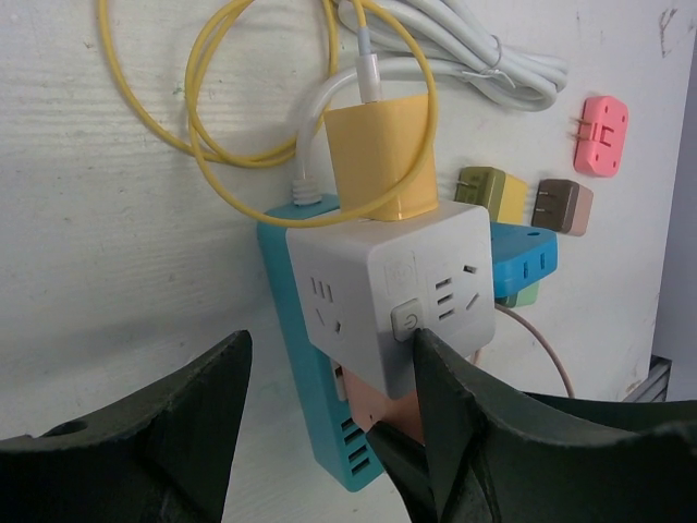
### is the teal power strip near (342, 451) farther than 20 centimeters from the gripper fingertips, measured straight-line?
No

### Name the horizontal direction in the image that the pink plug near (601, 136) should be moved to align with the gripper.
left

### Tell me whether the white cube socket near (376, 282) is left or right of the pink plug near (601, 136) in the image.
left

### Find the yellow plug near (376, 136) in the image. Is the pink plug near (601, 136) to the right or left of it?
right

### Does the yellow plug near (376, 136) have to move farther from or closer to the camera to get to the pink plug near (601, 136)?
farther

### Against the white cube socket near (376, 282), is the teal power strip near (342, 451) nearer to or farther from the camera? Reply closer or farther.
farther

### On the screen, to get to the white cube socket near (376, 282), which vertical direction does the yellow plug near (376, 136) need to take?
down

